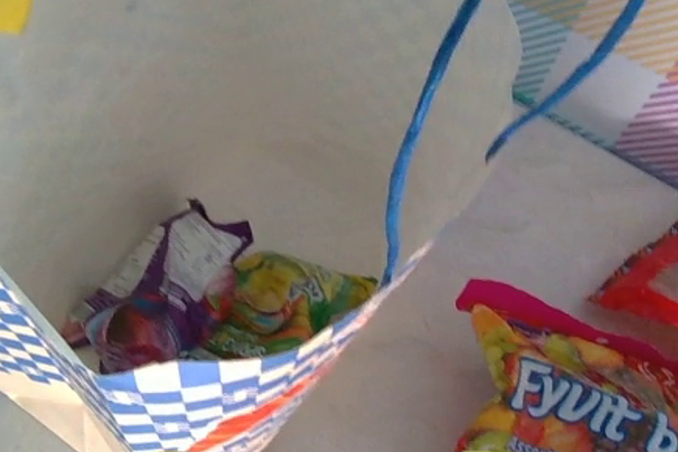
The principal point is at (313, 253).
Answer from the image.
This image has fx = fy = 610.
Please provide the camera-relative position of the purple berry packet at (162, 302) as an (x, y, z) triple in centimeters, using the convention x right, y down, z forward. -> -10.0, 3.2, 40.7
